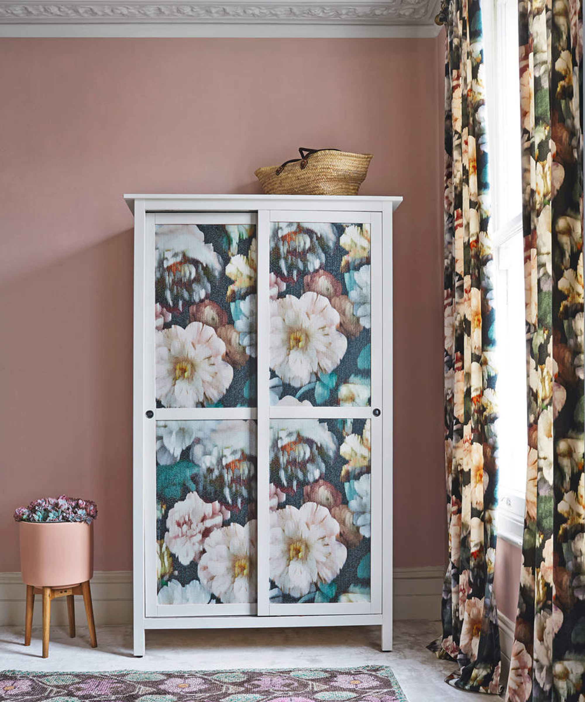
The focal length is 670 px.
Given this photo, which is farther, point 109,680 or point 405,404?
point 405,404

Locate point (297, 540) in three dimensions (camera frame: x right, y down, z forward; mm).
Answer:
(22, 768, 2715)

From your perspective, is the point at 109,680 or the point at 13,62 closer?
the point at 109,680

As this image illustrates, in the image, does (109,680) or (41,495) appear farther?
(41,495)

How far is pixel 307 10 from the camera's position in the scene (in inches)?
124

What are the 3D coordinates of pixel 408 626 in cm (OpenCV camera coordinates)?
(53, 125, 304)

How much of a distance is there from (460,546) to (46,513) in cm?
168

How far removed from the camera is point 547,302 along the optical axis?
1.80 metres

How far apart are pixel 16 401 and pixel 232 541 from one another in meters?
1.26

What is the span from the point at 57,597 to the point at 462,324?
2.13 metres

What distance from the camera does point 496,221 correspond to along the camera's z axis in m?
2.59

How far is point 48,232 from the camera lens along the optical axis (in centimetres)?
318

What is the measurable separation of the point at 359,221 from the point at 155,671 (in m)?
1.93

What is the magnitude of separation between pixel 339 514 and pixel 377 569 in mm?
270

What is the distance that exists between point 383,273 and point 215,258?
0.69 meters

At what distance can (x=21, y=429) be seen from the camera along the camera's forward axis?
315cm

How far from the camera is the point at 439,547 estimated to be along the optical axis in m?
3.21

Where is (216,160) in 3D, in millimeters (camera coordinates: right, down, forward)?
(-366, -913, 3211)

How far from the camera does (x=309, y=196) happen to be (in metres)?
2.73

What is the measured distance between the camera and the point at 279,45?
324cm

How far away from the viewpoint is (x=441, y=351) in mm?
3236
